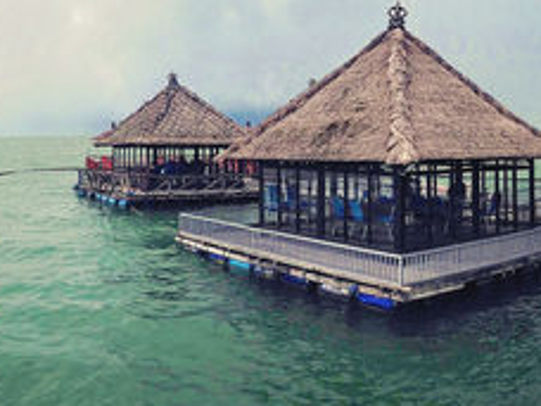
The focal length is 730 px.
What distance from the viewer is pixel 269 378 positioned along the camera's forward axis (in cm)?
1516

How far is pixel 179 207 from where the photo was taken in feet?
156

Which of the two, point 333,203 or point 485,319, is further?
point 333,203

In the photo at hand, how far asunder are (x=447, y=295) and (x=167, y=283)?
9.52m

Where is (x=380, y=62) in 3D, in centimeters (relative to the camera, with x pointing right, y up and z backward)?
(377, 478, -2536)

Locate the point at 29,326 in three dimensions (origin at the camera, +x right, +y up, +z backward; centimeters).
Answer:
(-667, -342, -2002)

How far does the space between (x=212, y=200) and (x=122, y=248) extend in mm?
15844

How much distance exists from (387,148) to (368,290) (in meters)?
4.23

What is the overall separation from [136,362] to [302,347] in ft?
12.7

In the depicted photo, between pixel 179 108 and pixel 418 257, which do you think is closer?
pixel 418 257

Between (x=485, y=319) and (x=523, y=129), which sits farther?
(x=523, y=129)

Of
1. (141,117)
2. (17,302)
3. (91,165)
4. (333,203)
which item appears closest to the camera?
(17,302)

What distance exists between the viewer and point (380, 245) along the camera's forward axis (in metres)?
23.2

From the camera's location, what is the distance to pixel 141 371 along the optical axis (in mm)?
15957

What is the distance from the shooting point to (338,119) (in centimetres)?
2398

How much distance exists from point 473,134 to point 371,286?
7.13m

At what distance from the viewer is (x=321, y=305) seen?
20.6 metres

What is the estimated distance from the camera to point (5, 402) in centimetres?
1429

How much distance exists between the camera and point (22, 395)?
14.7m

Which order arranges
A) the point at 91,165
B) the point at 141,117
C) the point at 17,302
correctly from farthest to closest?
the point at 91,165 > the point at 141,117 > the point at 17,302

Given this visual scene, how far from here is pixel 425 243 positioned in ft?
77.2

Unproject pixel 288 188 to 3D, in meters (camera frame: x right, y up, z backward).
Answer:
(0.74, 0.58, -30.60)

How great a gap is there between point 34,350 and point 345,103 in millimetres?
12777
